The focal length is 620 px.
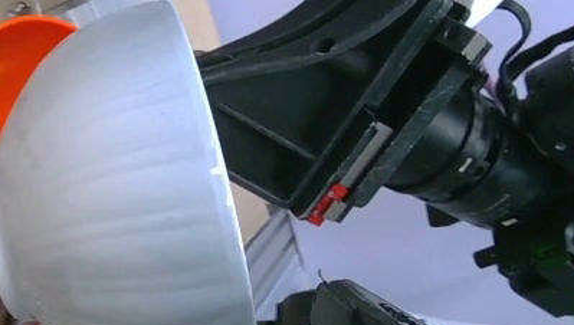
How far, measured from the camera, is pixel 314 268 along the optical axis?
845mm

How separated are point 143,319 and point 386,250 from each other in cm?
69.4

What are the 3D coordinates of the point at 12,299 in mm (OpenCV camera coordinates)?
(-77, 39, 161)

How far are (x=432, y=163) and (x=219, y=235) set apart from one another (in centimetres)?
16.0

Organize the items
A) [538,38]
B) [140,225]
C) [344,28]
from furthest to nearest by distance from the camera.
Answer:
[538,38] > [344,28] > [140,225]

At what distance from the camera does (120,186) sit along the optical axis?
0.451ft

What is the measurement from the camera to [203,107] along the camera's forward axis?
141mm

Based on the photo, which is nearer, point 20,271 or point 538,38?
point 20,271

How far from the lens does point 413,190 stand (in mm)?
291

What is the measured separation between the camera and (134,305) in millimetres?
139

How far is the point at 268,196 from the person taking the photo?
10.08 inches

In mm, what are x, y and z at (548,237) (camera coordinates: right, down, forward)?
(122, 37, 320)

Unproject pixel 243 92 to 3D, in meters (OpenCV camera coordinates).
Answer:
(-0.018, -0.027, 0.240)

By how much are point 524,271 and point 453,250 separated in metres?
0.469

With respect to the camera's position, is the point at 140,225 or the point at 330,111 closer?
the point at 140,225

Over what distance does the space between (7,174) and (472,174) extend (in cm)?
20.4

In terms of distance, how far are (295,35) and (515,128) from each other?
0.109m

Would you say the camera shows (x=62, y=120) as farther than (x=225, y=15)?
No

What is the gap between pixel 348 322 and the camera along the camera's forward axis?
135 mm

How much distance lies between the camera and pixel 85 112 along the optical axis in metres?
0.143

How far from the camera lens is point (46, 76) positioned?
0.514 feet

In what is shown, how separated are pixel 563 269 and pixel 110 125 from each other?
25.3 centimetres

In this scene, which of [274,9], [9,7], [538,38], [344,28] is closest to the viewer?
[344,28]
